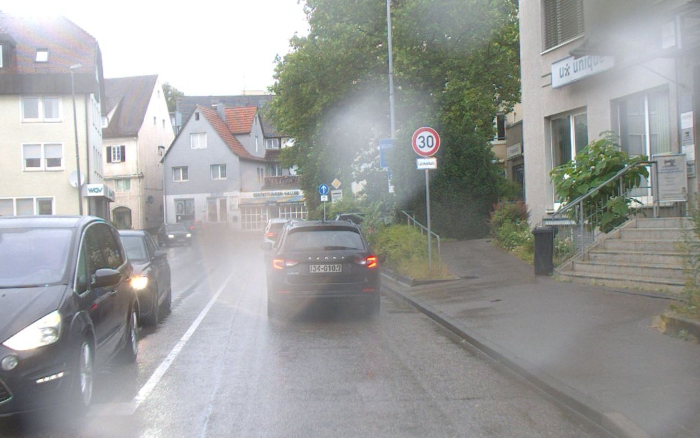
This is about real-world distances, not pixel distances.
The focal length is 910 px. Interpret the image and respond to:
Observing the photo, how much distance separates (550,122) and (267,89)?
59.2 feet

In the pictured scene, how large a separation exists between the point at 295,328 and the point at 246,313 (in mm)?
2546

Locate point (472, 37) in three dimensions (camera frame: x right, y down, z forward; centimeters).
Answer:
(500, -704, 3710)

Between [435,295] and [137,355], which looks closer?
[137,355]

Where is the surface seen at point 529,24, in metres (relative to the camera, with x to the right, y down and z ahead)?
(4.93, -5.08, 24.96)

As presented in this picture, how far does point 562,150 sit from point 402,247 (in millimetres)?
8662

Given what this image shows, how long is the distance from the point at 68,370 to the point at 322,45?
2632cm

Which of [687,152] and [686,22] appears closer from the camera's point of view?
[686,22]

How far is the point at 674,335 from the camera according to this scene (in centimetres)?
1003

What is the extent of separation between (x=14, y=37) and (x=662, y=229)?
49958 mm

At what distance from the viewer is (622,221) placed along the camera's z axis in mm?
17915

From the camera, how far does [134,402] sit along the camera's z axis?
8153 mm

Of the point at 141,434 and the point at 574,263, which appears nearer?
the point at 141,434

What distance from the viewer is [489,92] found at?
37153 millimetres

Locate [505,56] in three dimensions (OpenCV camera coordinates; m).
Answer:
(5.33, -5.31, 31.19)

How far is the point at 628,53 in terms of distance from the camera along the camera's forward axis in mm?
16116

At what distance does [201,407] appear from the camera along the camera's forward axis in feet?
25.8

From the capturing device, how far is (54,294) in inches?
291

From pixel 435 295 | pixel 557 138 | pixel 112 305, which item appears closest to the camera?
pixel 112 305

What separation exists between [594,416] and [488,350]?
348 cm

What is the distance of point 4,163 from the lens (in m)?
53.8

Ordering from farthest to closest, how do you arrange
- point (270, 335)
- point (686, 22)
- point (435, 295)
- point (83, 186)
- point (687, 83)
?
point (83, 186) > point (687, 83) > point (435, 295) > point (686, 22) > point (270, 335)

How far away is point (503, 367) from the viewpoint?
9.52 meters
